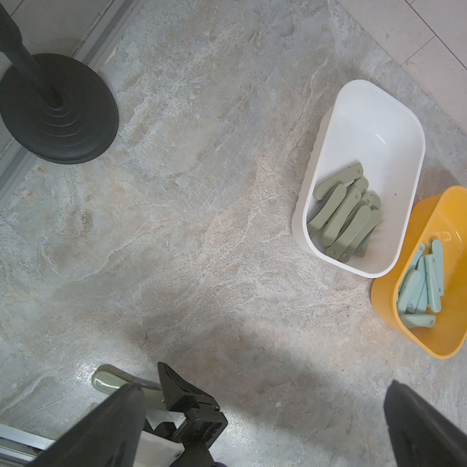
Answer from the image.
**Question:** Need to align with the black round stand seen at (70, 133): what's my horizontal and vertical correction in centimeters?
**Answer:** Left by 21.9 centimetres and up by 5.9 centimetres.

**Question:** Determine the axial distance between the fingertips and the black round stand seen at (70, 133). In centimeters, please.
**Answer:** ~25.0 centimetres.

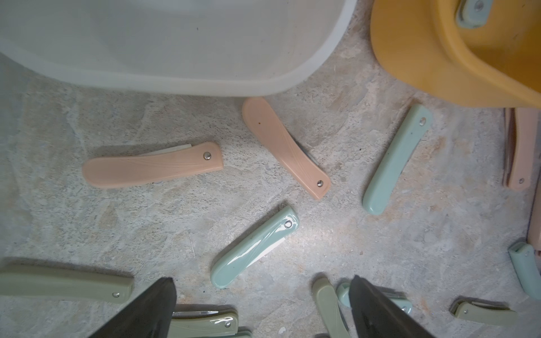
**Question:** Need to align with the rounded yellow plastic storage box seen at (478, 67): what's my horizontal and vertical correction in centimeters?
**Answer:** Right by 11.1 centimetres and up by 9.1 centimetres.

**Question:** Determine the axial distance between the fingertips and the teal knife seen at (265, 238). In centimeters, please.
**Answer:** ~6.5 centimetres.

